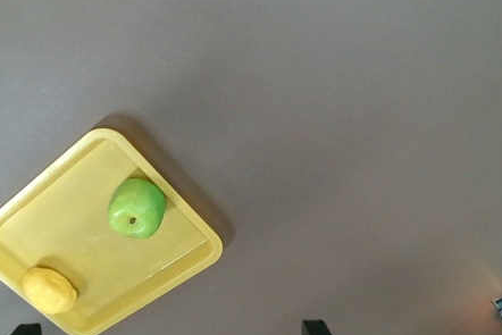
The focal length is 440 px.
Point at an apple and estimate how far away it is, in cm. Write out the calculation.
Position in the image: (135, 212)
Edge pixels: (130, 235), (143, 180)
Apparent span = √((143 − 130)² + (235 − 180)²) = 57 px
Physical span ≈ 7.7 cm
Depth = focal length × physical span / apparent span = 440 × 7.7 / 57 = 59.4 cm
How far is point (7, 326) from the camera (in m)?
0.80
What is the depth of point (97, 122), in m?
0.60
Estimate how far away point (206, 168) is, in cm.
62.2
